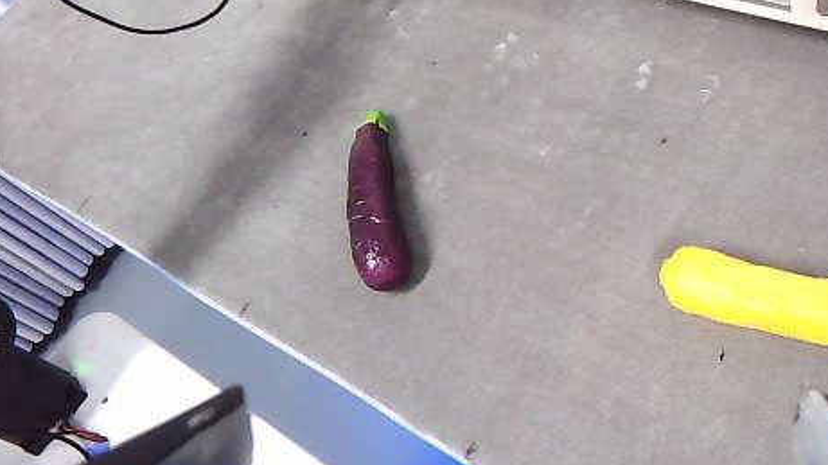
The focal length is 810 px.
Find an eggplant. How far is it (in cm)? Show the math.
Pixel: (379, 248)
Edge pixels: (348, 205), (396, 198)
Apparent span = sqrt((396 - 348)^2 + (205 - 198)^2) = 49 px
True span: about 3.3 cm
Depth = focal length * true span / apparent span = 810 * 3.3 / 49 = 54.6 cm
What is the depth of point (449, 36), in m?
0.669
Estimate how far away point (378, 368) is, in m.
0.537
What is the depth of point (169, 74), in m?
0.749
